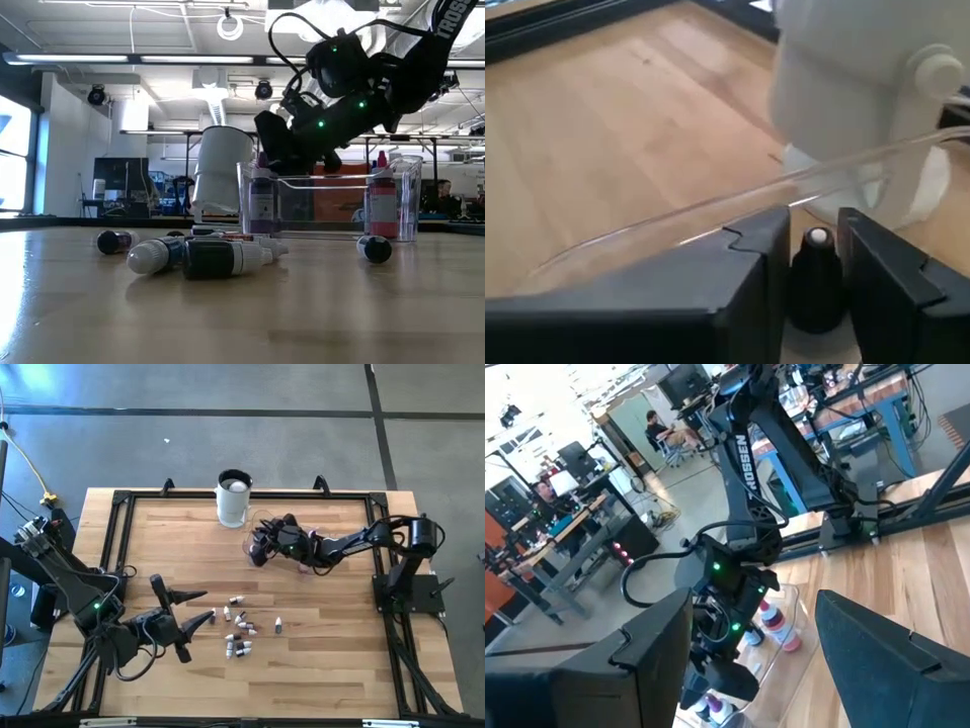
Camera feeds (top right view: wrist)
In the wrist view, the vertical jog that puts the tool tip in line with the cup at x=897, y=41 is 4.2 cm up.
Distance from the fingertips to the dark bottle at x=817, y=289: 2.5 cm.
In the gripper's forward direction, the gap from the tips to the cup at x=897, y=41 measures 6.6 cm.
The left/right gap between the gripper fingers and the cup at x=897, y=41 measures 3.5 cm to the right.
